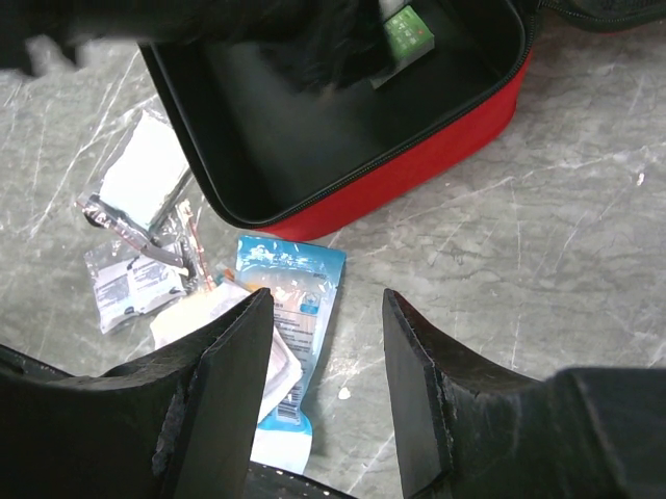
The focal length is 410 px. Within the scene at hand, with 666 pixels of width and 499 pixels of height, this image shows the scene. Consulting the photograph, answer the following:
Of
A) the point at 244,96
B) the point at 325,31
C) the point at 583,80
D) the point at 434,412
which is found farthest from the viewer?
the point at 244,96

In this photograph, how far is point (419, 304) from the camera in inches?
12.26

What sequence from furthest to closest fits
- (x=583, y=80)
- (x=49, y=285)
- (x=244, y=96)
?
1. (x=49, y=285)
2. (x=244, y=96)
3. (x=583, y=80)

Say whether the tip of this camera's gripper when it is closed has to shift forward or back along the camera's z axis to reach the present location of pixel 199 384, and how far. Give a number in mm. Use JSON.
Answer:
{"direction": "back", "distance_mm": 75}

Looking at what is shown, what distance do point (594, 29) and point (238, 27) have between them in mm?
187

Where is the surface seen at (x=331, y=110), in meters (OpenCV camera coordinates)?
(-0.008, -0.115, 0.343)

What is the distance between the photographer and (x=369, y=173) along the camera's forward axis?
0.807 ft

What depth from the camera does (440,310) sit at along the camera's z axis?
0.31 metres

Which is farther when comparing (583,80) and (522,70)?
(583,80)

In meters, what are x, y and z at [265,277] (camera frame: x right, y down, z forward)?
(-0.063, 0.025, 0.342)

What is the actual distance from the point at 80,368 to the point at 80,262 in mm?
104

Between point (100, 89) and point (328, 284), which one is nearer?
point (328, 284)

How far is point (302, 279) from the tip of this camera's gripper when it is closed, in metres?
0.18

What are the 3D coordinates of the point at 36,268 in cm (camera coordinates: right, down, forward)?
(-31.8, 2.2, 42.3)

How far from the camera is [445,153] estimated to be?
274 mm

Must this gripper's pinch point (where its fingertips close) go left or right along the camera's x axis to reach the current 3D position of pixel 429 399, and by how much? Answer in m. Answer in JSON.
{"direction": "right", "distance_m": 0.020}

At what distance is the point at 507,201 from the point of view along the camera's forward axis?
0.989 feet

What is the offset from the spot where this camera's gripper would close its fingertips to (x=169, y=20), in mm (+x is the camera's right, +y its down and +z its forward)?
(-66, -112, 17)

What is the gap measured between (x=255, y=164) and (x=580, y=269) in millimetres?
267

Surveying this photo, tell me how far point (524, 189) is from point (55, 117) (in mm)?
475

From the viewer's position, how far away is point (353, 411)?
1.040 feet

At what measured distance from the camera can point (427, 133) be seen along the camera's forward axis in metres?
0.24

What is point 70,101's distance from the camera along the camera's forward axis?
0.43 meters

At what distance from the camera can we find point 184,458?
68mm

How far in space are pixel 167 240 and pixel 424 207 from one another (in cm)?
23.5

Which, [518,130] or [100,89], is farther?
[100,89]

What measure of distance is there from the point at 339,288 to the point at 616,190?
0.21 metres
